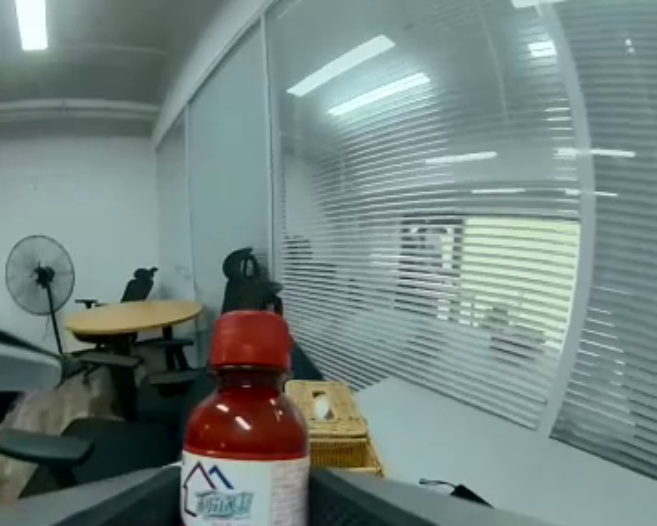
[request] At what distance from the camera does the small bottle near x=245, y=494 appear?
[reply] 6.7 centimeters.
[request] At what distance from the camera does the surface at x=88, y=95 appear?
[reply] 200.7 centimeters.
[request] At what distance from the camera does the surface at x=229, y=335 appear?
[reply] 9.7 centimeters.
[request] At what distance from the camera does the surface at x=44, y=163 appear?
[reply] 180.7 centimeters.
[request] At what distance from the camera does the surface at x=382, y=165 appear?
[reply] 85.6 centimeters.
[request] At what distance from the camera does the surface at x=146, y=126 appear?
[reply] 248.6 centimeters.
